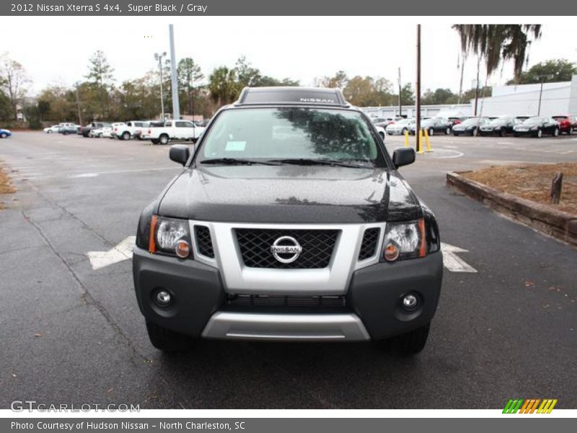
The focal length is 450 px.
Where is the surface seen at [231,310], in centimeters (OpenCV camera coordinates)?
(-31, 51, 247)

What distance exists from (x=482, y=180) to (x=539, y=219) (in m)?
3.31

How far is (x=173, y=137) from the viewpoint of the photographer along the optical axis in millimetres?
33500

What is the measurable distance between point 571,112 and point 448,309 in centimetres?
5731

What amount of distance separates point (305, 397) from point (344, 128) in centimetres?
236

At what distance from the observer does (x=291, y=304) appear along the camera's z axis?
2.49 meters

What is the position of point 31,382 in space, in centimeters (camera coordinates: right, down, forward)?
(-156, 101, 274)

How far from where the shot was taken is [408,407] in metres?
2.53

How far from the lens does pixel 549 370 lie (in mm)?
2885

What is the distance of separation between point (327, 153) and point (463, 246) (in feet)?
9.40

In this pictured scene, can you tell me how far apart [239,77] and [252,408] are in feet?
259

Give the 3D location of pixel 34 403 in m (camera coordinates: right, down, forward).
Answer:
(-1.43, 1.06, 2.55)

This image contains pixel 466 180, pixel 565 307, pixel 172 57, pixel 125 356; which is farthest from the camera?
pixel 172 57

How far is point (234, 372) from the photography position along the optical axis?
2871 millimetres

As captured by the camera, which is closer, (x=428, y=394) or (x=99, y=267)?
(x=428, y=394)

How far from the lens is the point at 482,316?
12.1 feet

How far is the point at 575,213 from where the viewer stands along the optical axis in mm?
6230

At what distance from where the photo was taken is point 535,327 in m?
3.48

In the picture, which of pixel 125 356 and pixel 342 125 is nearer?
pixel 125 356

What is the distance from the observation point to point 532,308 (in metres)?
3.84

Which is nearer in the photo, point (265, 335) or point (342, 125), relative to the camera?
point (265, 335)

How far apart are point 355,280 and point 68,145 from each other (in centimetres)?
3718

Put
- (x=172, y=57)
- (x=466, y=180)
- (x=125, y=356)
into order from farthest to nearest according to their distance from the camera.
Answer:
(x=172, y=57)
(x=466, y=180)
(x=125, y=356)
